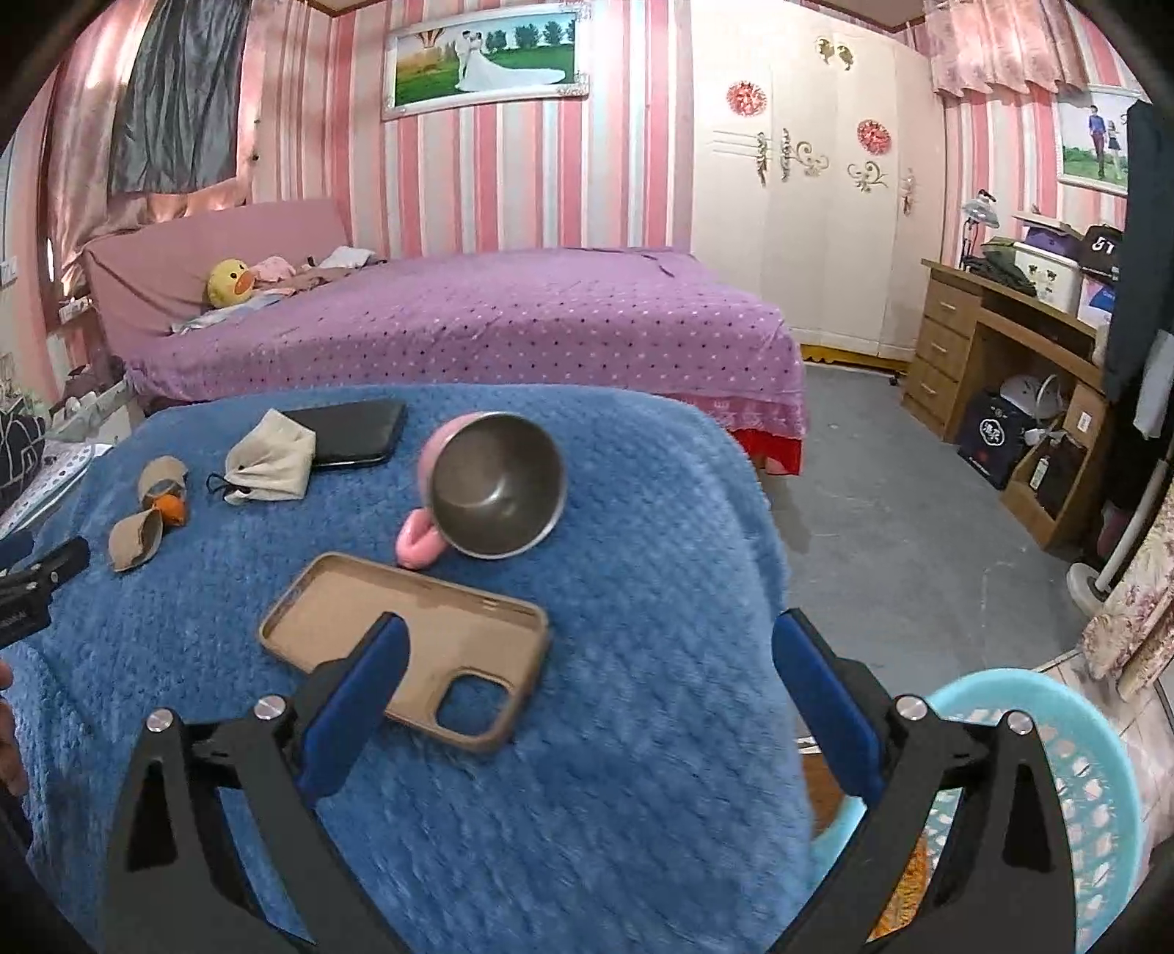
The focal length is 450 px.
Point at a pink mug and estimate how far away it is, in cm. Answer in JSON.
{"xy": [491, 475], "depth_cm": 27.7}
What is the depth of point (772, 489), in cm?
121.8
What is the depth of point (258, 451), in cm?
29.1
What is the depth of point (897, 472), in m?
1.299
